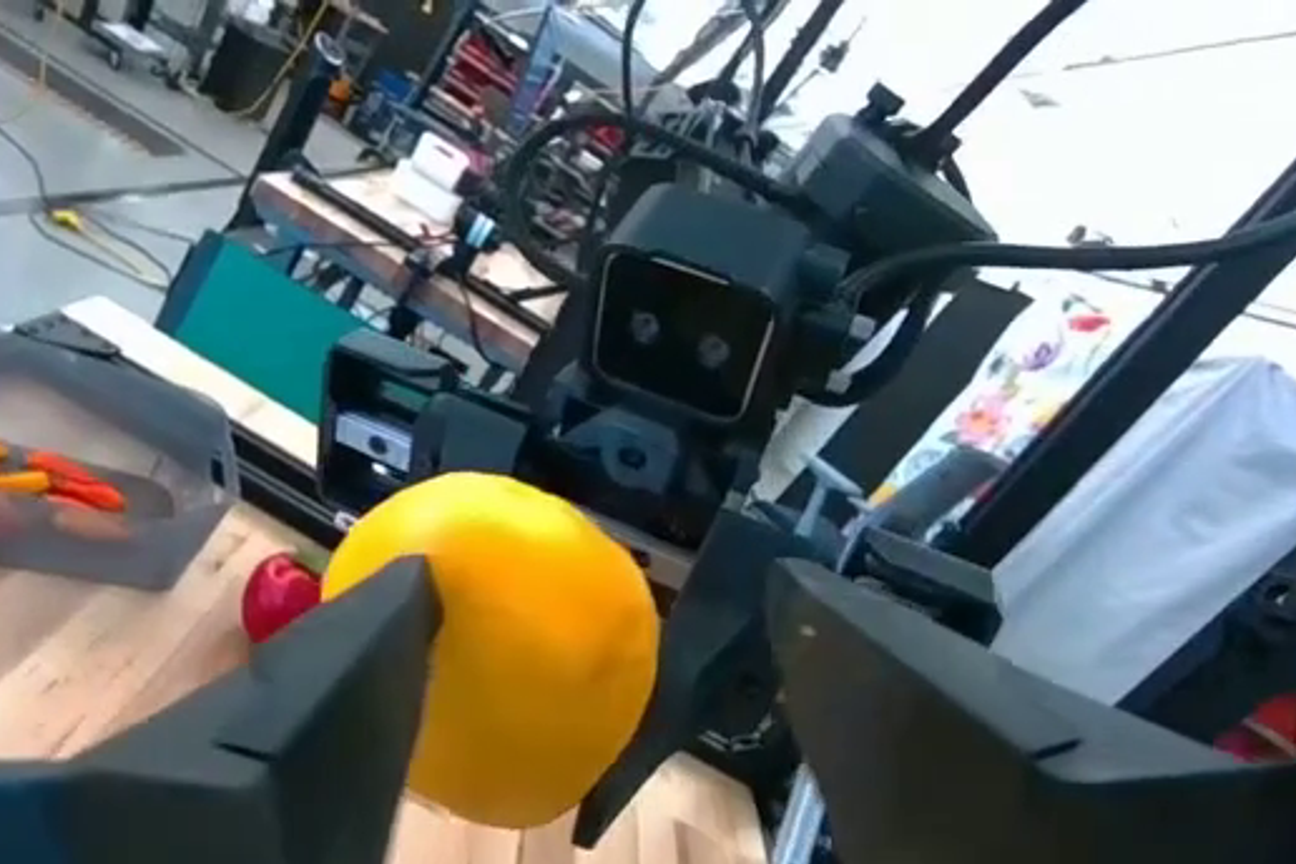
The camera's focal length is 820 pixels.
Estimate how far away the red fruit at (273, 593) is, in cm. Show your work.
Physical size ≈ 5.2 cm
Edge pixels: (241, 617), (306, 570)
Size in the image = √((306 − 241)² + (617 − 570)²) = 80 px
Distance = focal length × physical size ÷ size in the image = 820 × 5.2 ÷ 80 = 53.3 cm
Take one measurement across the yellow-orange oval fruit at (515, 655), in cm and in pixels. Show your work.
Physical size ≈ 5.3 cm
Edge pixels: (434, 477), (580, 798)
Size in the image = √((580 − 434)² + (798 − 477)²) = 353 px
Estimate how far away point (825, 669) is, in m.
0.09
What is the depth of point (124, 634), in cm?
48.8
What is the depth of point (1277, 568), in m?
2.15
